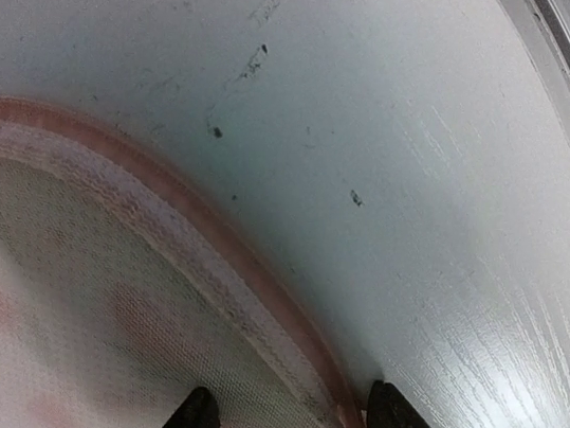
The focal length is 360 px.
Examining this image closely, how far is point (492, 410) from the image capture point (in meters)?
0.10

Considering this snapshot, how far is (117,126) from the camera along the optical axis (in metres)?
0.07

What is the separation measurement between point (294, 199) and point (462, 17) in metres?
0.05

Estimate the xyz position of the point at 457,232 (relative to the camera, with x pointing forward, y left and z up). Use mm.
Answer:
(76, -39, -4)

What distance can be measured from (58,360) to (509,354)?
0.442 feet

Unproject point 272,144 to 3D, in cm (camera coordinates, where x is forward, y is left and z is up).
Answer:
(7.1, 0.3, 1.4)

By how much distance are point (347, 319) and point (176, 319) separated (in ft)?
0.13

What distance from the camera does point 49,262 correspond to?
0.259 ft

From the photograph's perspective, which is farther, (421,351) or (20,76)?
(421,351)

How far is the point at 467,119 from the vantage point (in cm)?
6.8

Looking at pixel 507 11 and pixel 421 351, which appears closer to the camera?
pixel 507 11

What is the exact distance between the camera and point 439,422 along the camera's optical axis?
96mm

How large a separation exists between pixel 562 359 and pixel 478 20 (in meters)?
0.11

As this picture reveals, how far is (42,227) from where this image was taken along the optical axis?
7.6 centimetres

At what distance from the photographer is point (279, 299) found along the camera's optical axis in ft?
0.27

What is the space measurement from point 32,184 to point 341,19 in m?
0.08

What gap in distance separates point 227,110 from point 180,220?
25 millimetres

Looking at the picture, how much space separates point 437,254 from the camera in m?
0.08

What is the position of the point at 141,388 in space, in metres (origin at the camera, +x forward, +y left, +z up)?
(0.089, 0.041, -0.049)

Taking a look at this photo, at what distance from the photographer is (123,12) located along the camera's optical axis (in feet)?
0.20

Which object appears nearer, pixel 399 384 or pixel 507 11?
pixel 507 11
